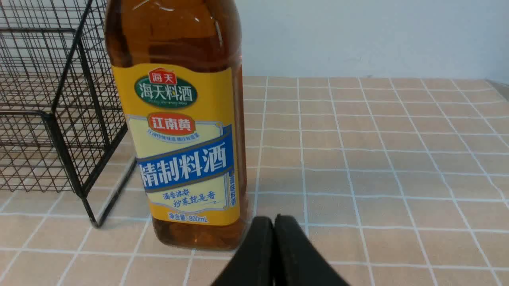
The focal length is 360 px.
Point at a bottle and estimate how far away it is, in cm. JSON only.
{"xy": [173, 37], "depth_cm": 19.5}
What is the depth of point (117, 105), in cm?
48.1
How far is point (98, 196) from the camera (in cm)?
36.0
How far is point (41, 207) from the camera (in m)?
0.348
